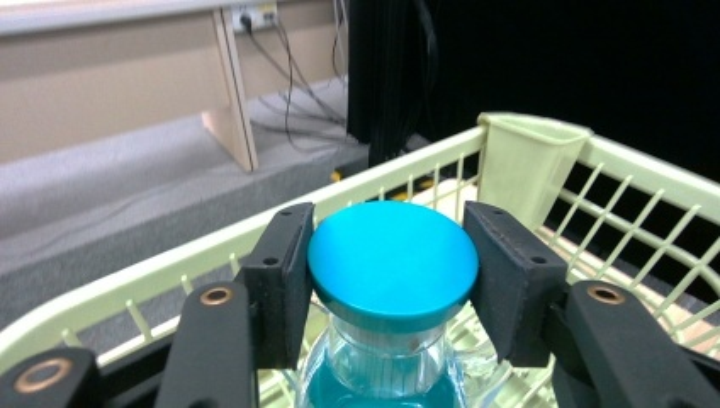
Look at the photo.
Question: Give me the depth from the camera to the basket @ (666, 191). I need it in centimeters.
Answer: Its depth is about 28.1 centimeters.

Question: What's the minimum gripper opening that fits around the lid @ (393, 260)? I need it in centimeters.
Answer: Just about 3.7 centimeters.

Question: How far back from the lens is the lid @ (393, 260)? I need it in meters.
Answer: I'd say 0.082 meters.

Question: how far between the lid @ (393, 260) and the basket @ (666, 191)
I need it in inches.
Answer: About 11.9 inches apart.

